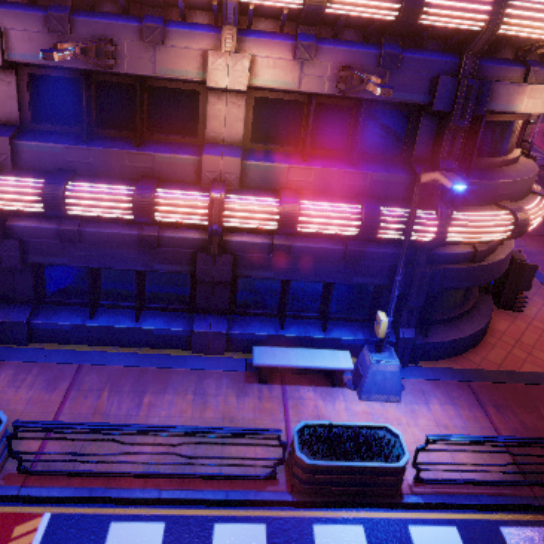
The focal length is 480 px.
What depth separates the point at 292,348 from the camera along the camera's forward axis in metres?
12.5

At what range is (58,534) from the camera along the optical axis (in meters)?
9.03

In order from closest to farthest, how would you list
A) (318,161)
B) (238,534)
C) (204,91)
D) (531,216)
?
(238,534) < (204,91) < (318,161) < (531,216)

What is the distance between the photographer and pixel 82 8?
29.5ft

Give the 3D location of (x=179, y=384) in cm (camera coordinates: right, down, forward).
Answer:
(-224, 260, 1208)

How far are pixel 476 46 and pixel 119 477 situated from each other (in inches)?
439

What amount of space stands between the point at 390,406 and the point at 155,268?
6.65m

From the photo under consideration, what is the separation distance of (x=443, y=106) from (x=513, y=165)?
3598 millimetres

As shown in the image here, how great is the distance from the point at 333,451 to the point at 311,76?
24.9 feet

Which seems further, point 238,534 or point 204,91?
point 204,91

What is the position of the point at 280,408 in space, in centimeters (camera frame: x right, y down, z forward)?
(20, 307, 1176)

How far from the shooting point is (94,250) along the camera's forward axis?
1156 cm

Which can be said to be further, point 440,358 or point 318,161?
point 440,358

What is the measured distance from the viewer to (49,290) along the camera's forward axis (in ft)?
42.2

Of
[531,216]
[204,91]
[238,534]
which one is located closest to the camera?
[238,534]

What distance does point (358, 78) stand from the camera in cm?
863

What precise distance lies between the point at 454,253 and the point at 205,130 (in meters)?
7.02

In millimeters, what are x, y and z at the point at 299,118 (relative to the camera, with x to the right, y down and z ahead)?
(656, -3697, 10878)

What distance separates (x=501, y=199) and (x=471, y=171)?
3.59 feet

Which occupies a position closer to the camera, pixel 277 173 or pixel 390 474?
pixel 390 474

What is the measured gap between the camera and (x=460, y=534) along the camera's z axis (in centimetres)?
978

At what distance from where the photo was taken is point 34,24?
29.5 feet

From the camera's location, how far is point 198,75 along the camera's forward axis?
9.62 meters
